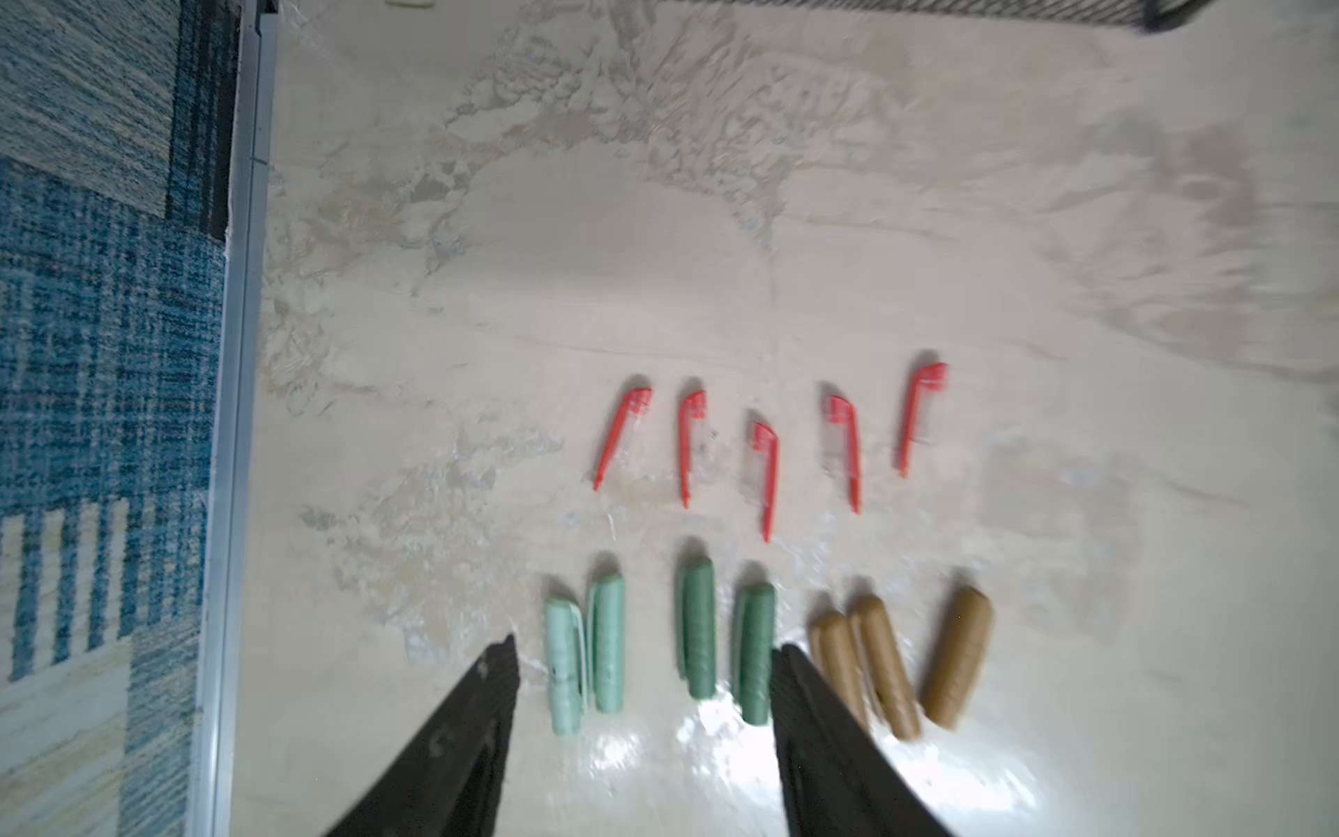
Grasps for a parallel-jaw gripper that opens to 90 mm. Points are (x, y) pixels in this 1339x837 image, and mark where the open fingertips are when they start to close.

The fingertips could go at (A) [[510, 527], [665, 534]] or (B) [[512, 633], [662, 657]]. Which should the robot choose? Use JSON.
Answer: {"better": "B", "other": "misses"}

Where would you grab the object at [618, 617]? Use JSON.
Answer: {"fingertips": [[529, 649], [646, 647]]}

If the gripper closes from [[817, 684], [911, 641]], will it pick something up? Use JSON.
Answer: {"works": true}

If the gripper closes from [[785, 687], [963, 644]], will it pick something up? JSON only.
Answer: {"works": false, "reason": "blocked"}

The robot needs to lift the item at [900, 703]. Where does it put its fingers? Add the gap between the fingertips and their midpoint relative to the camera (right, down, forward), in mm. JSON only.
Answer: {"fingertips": [[815, 689], [919, 647]], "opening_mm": 52, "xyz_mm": [104, 115, 217]}

